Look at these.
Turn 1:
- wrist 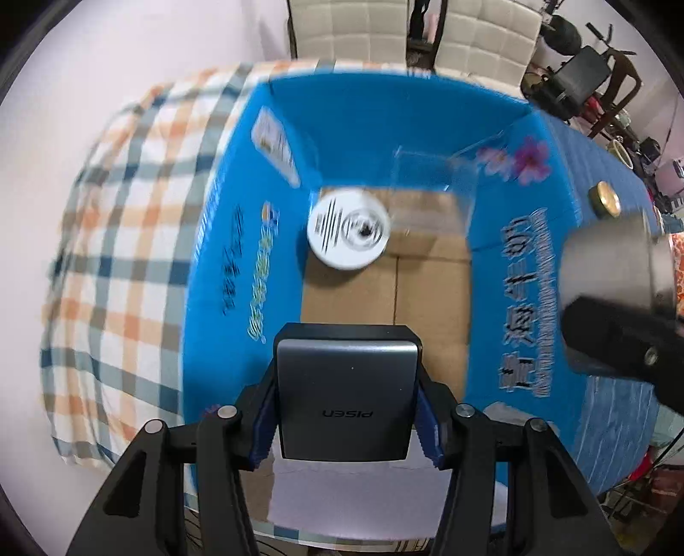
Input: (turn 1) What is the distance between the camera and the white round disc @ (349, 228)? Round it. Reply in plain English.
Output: Estimated at 21 cm.
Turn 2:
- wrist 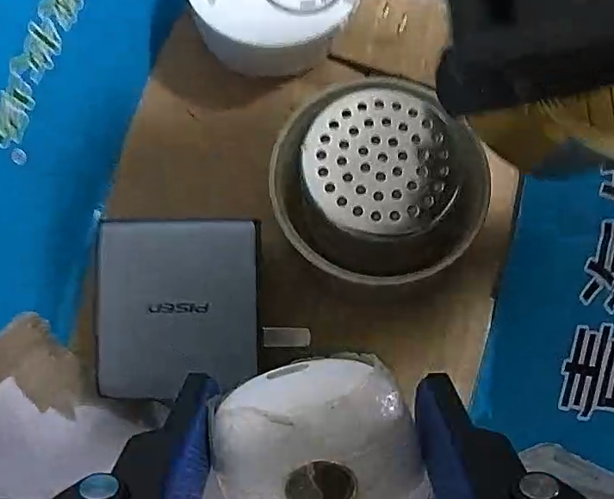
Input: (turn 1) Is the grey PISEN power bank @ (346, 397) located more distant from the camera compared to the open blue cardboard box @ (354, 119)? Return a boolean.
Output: False
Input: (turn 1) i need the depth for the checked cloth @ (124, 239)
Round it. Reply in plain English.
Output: Approximately 26 cm.
